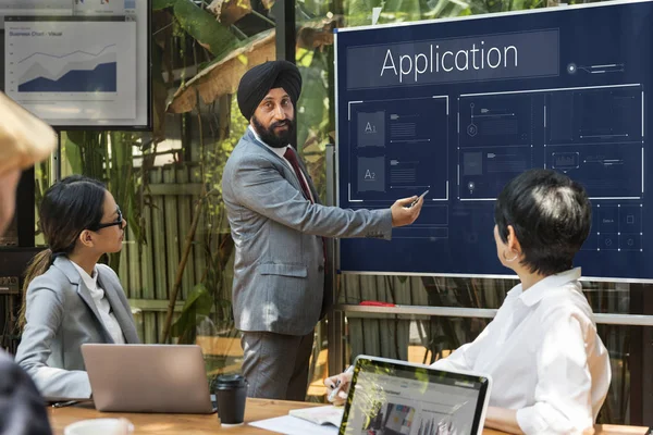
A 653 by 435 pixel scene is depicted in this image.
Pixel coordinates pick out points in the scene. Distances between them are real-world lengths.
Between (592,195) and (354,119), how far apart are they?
1.11 meters

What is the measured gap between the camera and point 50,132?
0.71 meters

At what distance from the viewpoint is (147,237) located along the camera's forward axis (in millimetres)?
4973

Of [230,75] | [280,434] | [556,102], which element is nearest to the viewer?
[280,434]

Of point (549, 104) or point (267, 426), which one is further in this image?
point (549, 104)

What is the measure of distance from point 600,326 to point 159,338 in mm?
2335

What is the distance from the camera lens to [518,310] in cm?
211

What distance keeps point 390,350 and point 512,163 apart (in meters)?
1.10

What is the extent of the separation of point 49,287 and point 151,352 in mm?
644

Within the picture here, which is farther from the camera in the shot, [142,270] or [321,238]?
[142,270]

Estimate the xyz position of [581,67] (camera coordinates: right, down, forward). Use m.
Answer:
(1.04, -0.61, 3.70)

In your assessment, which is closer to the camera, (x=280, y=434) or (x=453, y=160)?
(x=280, y=434)

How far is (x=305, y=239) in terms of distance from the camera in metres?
3.81

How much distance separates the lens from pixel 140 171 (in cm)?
494

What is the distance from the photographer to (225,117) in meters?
4.79

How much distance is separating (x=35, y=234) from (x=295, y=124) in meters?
1.58

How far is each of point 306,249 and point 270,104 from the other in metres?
0.64

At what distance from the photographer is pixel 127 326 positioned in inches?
113

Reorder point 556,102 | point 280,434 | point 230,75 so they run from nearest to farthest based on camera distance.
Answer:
point 280,434 < point 556,102 < point 230,75

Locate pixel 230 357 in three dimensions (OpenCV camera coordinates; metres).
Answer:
(-0.52, 0.75, 4.87)

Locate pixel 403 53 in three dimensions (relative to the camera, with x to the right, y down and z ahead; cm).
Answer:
(34, -73, 404)

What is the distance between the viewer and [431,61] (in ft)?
13.1

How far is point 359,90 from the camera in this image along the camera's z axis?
412 cm
